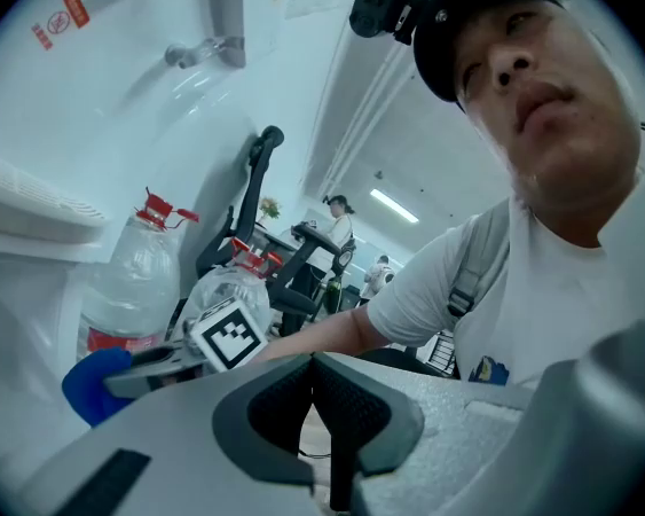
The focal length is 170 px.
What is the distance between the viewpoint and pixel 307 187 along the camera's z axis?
402.8cm

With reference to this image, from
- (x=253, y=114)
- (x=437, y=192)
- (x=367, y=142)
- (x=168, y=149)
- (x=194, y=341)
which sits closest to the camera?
(x=194, y=341)

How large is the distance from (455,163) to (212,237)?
3.412m

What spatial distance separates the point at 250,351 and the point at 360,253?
435.7 cm

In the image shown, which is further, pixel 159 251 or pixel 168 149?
pixel 168 149

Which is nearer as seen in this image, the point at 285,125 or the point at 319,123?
the point at 285,125

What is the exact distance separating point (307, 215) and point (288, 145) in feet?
9.126

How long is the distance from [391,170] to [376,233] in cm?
189.0

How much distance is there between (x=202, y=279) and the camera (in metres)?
0.415

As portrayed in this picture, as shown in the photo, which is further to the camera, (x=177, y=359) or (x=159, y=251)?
(x=159, y=251)

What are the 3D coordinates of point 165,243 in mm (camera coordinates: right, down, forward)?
(-324, -32, 281)

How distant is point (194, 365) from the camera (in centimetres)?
13.4

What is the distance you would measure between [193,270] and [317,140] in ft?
9.027

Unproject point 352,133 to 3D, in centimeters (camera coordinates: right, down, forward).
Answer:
(44.6, -181.1, 220.8)

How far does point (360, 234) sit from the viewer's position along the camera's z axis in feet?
14.698

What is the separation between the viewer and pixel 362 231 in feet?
14.744

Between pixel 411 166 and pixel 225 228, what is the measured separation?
126.42 inches

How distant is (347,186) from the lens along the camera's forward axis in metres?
3.789

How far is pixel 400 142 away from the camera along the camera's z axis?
2378mm

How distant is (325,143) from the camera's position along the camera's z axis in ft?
8.574

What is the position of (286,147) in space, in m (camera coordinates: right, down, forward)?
(-0.321, -1.034, 1.438)

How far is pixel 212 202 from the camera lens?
2.556 feet

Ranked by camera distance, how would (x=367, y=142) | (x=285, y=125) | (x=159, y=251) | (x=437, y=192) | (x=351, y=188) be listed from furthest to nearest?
(x=351, y=188)
(x=437, y=192)
(x=367, y=142)
(x=285, y=125)
(x=159, y=251)
